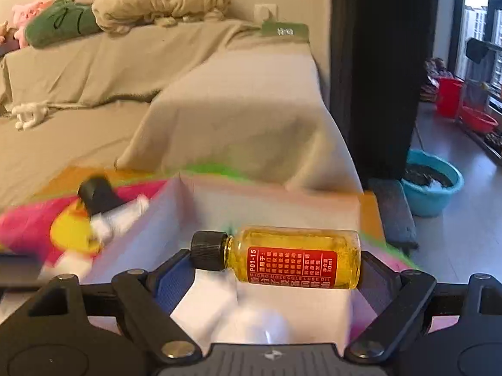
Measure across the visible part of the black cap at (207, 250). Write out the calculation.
Physical size ≈ 1.3 cm
Opposite edges: (190, 248), (224, 252)
Apparent size = √((224 − 190)² + (252 − 248)²) = 34 px
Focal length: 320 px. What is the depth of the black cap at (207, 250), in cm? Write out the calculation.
Depth = focal length × physical size / apparent size = 320 × 1.3 / 34 = 12.2 cm
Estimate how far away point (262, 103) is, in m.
0.42
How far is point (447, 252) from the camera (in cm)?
110.7
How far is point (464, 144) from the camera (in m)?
2.01
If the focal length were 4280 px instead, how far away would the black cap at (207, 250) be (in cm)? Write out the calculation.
Depth = focal length × physical size / apparent size = 4280 × 1.3 / 34 = 163.6 cm
